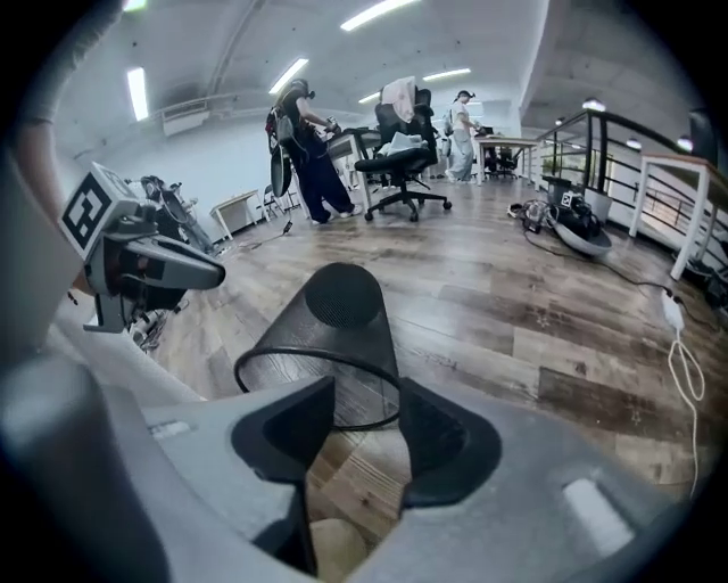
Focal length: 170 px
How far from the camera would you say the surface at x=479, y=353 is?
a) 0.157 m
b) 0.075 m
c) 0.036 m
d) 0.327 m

d

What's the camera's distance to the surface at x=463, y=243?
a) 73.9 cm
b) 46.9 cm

a

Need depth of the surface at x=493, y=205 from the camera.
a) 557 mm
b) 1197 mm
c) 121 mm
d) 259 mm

b

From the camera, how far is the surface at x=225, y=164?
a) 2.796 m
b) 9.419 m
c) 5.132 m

a

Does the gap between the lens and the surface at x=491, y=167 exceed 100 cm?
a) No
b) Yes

b

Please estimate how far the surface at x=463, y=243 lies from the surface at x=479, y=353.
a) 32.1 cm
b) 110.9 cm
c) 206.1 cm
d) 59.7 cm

d

